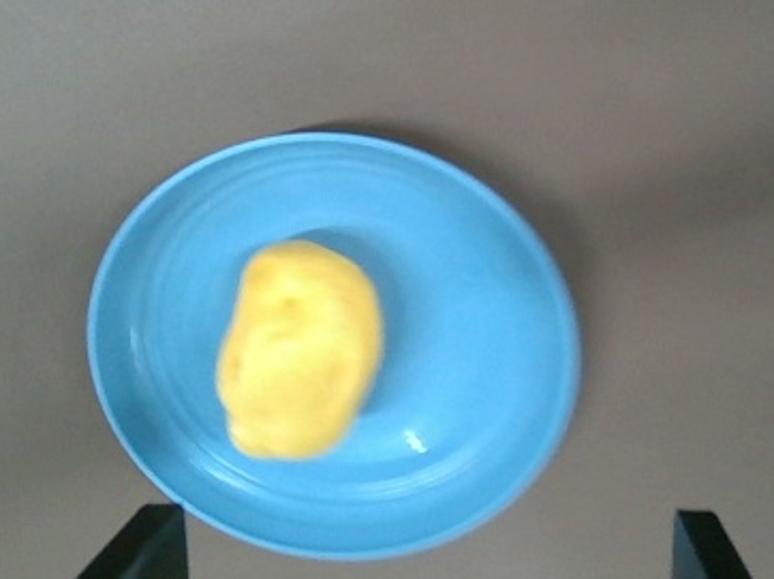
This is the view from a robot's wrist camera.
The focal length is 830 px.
the plate located at (460,424) how wide
1: 70.2 centimeters
2: 37.4 centimeters
3: 19.9 centimeters
3
Estimate how far from the lens the plate located at (460,424) is.
1: 55.2 centimeters
2: 83.6 centimeters
3: 36.5 centimeters
3
